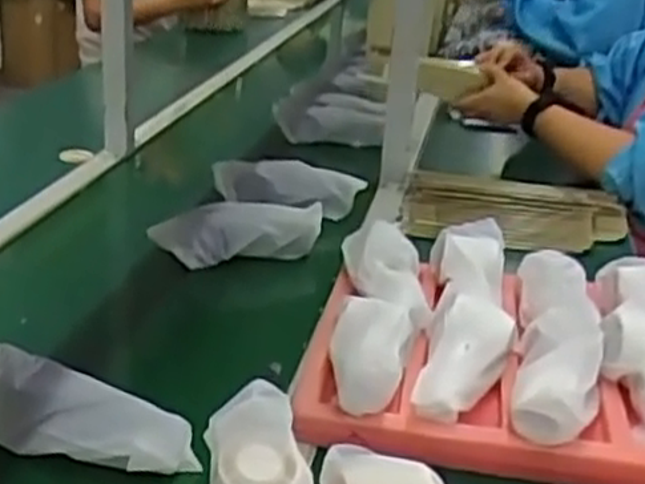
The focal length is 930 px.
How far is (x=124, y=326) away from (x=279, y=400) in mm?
625

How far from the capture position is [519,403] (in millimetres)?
718

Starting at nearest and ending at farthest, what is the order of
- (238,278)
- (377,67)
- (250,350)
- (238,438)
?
(238,438) < (238,278) < (250,350) < (377,67)

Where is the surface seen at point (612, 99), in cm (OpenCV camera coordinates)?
(46.5, -23.1, 155.0)

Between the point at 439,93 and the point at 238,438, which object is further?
the point at 439,93

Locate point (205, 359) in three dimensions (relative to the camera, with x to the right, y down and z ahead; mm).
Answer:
(-155, 156, 1232)

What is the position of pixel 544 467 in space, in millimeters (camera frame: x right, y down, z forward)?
(165, 169, 718)

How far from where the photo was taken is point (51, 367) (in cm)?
71.6

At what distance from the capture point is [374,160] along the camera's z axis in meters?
1.476

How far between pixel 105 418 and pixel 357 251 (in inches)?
13.46

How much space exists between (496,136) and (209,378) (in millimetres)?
651

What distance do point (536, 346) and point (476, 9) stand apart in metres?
1.527

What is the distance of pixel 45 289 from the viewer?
122.1 cm

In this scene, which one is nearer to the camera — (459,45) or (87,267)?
(87,267)

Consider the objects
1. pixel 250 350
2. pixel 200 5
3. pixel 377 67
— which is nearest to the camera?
pixel 250 350

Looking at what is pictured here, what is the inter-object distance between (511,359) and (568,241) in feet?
1.213

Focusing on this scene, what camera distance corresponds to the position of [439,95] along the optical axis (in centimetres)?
147.4

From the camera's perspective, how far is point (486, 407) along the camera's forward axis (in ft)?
2.566

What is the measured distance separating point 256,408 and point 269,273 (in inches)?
18.71

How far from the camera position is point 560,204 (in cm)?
118.8

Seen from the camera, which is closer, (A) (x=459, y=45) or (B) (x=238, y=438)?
(B) (x=238, y=438)

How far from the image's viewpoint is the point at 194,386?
4.141ft

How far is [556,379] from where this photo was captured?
0.749 meters
